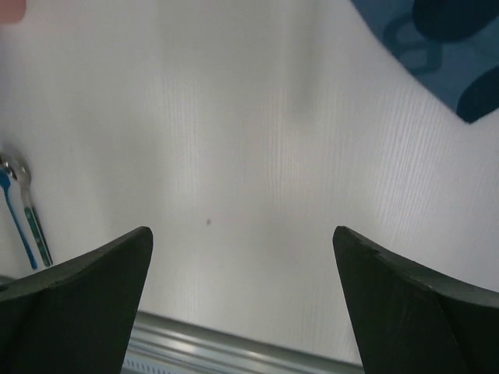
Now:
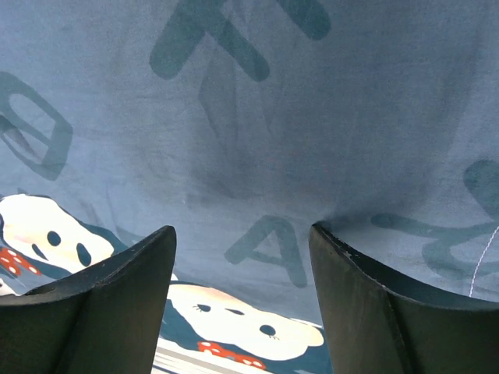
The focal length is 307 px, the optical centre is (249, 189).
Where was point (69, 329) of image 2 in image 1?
on the gripper
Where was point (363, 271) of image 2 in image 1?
on the gripper
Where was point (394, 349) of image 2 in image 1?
on the gripper
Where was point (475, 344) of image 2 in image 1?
on the gripper
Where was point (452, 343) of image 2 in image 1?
on the gripper
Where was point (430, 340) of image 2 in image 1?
on the gripper
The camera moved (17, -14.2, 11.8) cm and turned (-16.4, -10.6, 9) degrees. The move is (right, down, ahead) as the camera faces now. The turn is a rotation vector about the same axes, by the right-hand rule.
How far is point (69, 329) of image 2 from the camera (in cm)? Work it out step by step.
In image 1: it moves with the camera, so can't triangulate
Depth by eye ≈ 5.9 cm
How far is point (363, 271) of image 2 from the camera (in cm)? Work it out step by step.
In image 1: it moves with the camera, so can't triangulate
Depth by eye ≈ 9.0 cm
